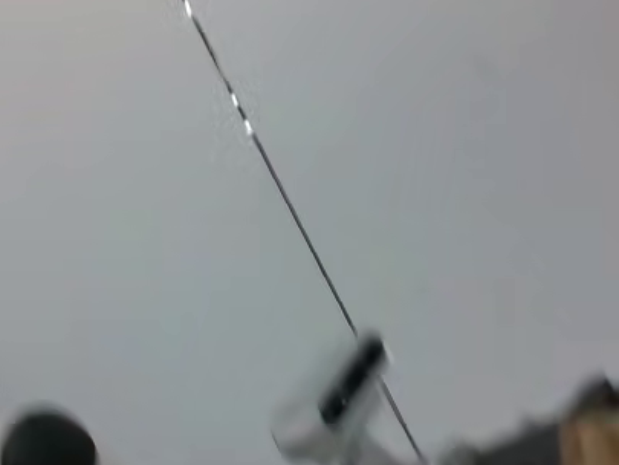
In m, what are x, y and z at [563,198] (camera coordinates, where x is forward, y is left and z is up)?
(0.930, -0.250, 0.034)

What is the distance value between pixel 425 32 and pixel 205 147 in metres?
0.25

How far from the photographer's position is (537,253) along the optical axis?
0.92m

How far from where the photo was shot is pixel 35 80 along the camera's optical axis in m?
0.91

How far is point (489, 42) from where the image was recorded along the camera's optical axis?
94.0 centimetres

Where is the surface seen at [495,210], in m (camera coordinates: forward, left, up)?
(0.926, -0.184, 0.022)

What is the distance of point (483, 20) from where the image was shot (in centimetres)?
94.1

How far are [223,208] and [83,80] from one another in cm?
18.9

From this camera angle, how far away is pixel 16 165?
2.969 ft

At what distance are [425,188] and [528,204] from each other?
0.334 ft

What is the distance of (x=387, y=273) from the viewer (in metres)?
0.92

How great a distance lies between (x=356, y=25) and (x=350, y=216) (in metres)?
0.19

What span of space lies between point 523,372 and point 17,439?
554 mm

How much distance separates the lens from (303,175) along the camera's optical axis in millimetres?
920

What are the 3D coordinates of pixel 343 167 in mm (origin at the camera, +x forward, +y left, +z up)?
(922, -33, 65)

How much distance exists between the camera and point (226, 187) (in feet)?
3.00

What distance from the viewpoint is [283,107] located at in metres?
0.93

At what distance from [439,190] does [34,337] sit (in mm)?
423
